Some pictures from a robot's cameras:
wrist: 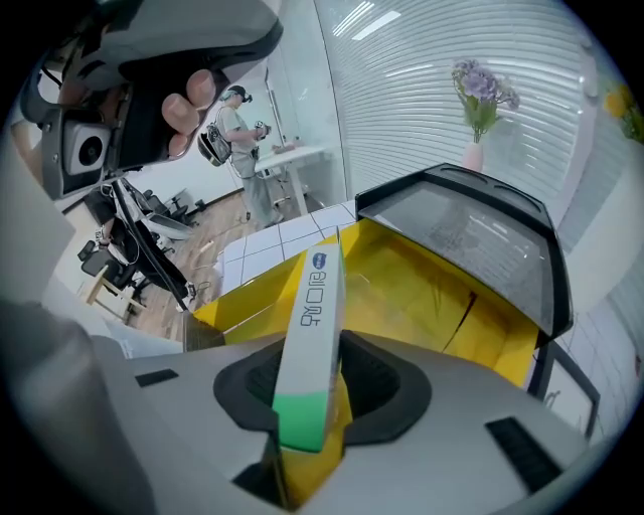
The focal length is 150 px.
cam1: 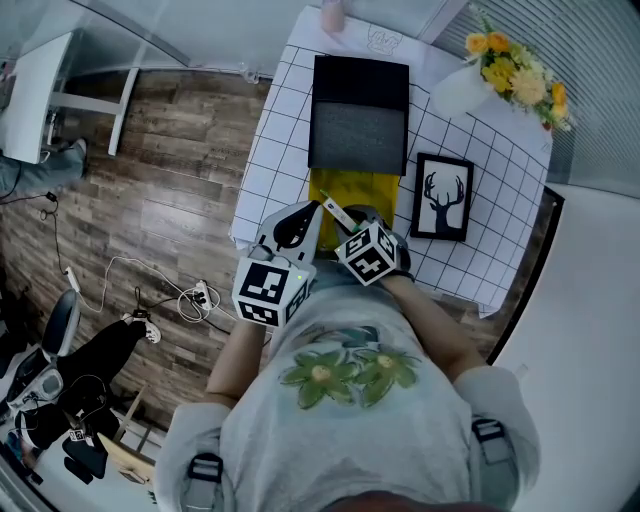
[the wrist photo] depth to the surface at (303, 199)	1.44 meters
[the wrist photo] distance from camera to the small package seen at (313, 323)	0.08 meters
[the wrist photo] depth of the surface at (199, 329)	0.11 meters
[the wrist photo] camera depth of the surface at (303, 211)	1.51 meters
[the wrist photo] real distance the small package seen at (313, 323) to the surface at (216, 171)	3.91 meters
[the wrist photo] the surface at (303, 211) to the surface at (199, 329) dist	1.51 meters
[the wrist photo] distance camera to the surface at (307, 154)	1.13 meters
